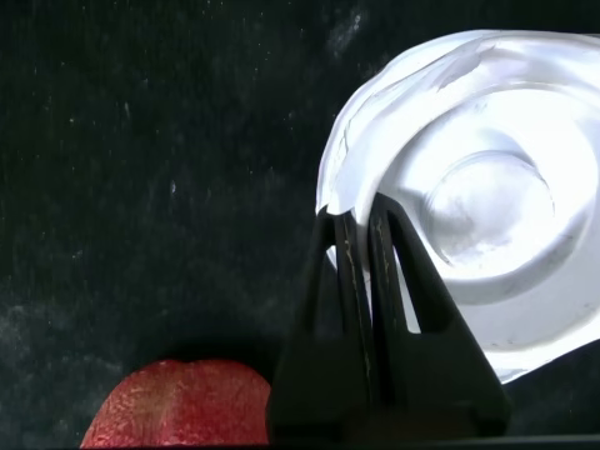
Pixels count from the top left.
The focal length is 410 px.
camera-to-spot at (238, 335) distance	161 mm
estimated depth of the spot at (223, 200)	141 mm
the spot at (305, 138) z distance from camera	131 mm
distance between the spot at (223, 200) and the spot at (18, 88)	72 mm
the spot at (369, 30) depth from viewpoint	118 mm
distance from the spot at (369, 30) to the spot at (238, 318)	111 mm
